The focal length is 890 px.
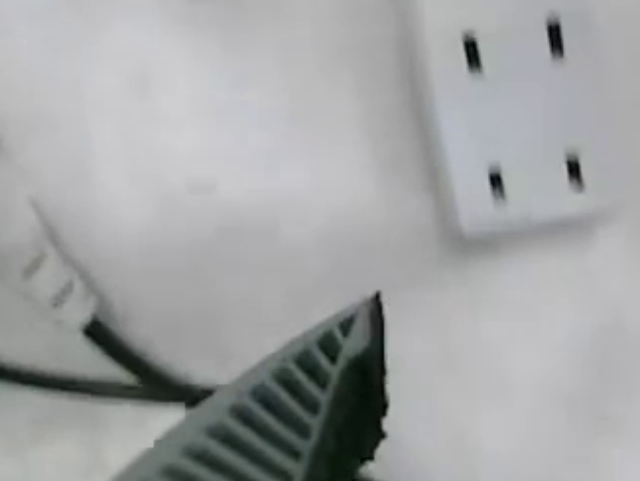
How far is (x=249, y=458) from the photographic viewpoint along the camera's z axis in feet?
0.335

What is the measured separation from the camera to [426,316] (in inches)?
6.41

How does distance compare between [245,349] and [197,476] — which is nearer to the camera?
[197,476]

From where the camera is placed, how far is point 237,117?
143 millimetres

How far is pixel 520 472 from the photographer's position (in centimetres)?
18.4

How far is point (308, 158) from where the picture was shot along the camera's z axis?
0.146 metres

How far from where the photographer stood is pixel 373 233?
154mm

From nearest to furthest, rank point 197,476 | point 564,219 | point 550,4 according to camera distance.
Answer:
point 197,476 → point 550,4 → point 564,219

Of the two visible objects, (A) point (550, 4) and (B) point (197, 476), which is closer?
(B) point (197, 476)

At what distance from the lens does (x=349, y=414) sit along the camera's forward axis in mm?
112

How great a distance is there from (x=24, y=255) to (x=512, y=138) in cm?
8.6

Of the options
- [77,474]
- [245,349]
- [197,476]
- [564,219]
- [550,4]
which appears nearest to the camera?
[197,476]

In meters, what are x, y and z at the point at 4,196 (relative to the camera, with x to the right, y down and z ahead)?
(-0.052, -0.008, 0.156)

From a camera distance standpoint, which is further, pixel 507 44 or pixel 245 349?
pixel 245 349

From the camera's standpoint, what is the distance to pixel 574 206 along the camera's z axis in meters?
0.148

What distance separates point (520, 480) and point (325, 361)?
0.085m

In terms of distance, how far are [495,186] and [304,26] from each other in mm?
41

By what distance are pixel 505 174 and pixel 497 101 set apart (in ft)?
0.045

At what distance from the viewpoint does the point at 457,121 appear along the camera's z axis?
0.462 feet

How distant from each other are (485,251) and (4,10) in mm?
85

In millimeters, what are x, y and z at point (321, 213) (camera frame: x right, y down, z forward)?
(0, -4, 152)

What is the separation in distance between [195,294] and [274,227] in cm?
2.1

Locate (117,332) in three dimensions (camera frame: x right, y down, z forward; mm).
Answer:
(-36, 16, 171)
